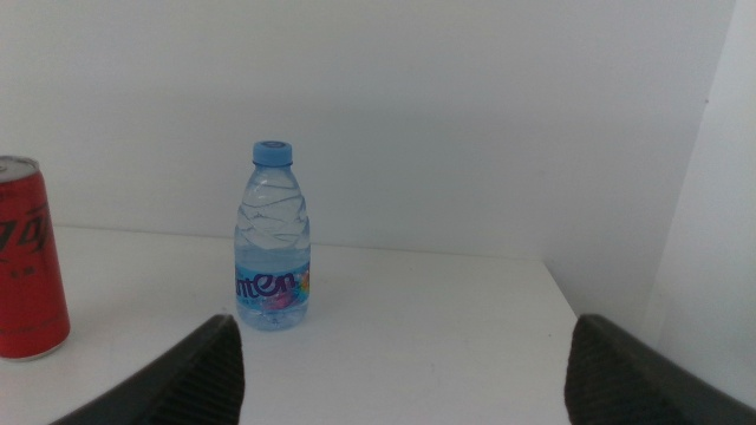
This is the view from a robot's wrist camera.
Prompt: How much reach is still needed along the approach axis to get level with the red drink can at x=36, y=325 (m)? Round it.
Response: About 0.25 m along the axis.

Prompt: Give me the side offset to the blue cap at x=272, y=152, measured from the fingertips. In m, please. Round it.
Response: 0.09 m left, more or less.

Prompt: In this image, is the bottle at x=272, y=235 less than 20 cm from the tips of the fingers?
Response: No

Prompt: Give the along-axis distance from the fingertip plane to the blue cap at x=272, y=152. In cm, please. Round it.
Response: Something like 32 cm.

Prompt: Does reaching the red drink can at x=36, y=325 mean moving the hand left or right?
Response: Easy: left.

